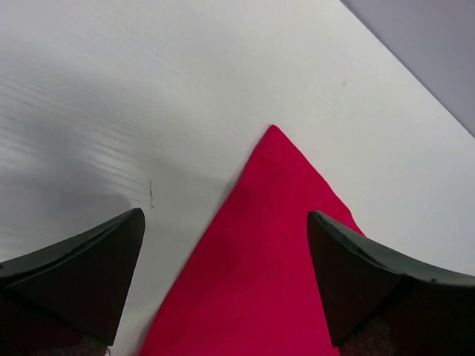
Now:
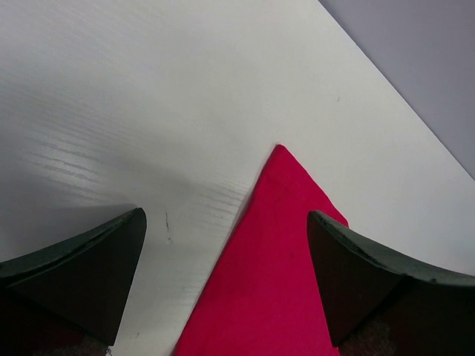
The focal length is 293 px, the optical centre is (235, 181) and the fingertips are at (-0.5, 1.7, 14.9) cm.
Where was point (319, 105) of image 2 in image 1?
[321, 88]
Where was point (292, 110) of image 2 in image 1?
[289, 92]
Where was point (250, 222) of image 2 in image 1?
[237, 202]
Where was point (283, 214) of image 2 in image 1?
[275, 196]
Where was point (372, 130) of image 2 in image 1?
[382, 117]
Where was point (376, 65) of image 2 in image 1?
[390, 49]
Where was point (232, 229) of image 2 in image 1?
[218, 206]
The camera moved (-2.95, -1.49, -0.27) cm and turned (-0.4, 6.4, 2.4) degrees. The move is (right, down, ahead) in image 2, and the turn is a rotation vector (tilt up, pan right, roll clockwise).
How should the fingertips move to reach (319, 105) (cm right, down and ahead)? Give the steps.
Same point in image 1: (321, 88)
Lens distortion: small
With the camera's turn undone = (321, 88) rotated by (0.4, -6.4, -2.4) degrees = (283, 85)
Shift in x = 283 − 319 = -36 px
Pixels from centre = 283 − 235 = 48 px
Depth = (focal length × move right − pixels from centre × move ahead) ÷ shift = (293 × (-2.95) − 48 × (-0.27)) ÷ (-36) = (-864.35 − (-12.96)) ÷ (-36) = -851.39 ÷ (-36) = 23.6 cm
Right of the camera = (x − centre x) × depth ÷ focal length = (319 − 235) × 23.6 ÷ 293 = 6.8 cm
Down from the camera = (y − centre y) × depth ÷ focal length = (105 − 181) × 23.6 ÷ 293 = -6.1 cm
From the fingertips = (right, down, depth) − fingertips = (6.8, -6.1, 23.6) − (-0.5, 1.7, 14.9) = (7.3, -7.8, 8.7) cm
Between the fingers? no
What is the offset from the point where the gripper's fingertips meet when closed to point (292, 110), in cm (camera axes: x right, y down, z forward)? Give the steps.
Same point in image 1: (289, 92)
Lens distortion: small
With the camera's turn undone = (289, 92) rotated by (0.4, -6.4, -2.4) degrees = (252, 89)
Shift in x = 252 − 292 = -40 px
Pixels from centre = 252 − 235 = 17 px
Depth = (focal length × move right − pixels from centre × move ahead) ÷ shift = (293 × (-2.95) − 17 × (-0.27)) ÷ (-40) = (-864.35 − (-4.59)) ÷ (-40) = -859.76 ÷ (-40) = 21.5 cm
Right of the camera = (x − centre x) × depth ÷ focal length = (292 − 235) × 21.5 ÷ 293 = 4.2 cm
Down from the camera = (y − centre y) × depth ÷ focal length = (110 − 181) × 21.5 ÷ 293 = -5.2 cm
From the fingertips = (right, down, depth) − fingertips = (4.2, -5.2, 21.5) − (-0.5, 1.7, 14.9) = (4.7, -6.9, 6.6) cm
Between the fingers? no
